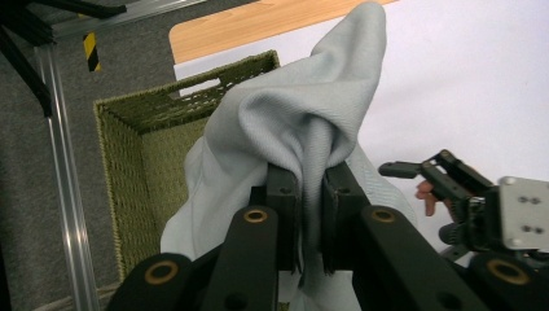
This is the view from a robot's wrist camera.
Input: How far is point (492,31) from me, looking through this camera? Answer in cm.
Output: 49.9 cm.
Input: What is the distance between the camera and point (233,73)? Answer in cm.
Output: 40.0 cm.
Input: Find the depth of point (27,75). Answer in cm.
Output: 110.1 cm.
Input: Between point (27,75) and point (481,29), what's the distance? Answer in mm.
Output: 1476 mm.
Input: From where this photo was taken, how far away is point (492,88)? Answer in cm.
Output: 48.0 cm.
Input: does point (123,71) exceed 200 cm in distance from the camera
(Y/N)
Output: N.
